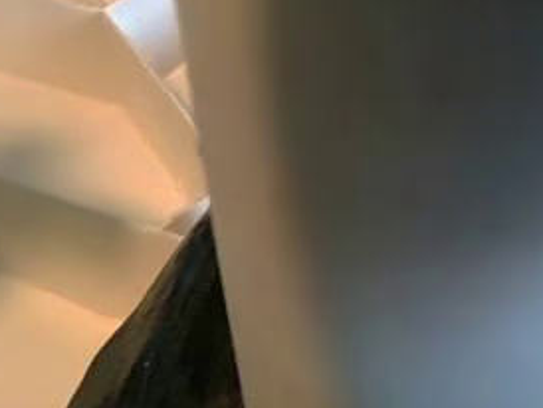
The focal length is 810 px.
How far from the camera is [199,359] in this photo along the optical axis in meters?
0.067

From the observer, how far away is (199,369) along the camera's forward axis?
67 millimetres

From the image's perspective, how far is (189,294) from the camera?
71mm

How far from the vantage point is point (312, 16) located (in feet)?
0.157

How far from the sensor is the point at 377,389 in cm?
5.5

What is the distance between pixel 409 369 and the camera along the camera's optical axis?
54 mm

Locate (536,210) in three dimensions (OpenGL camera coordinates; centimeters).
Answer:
(1.7, -0.1, -4.8)

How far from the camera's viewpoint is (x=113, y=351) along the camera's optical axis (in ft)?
0.233

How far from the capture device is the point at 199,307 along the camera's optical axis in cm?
7.0

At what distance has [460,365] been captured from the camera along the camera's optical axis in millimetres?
52
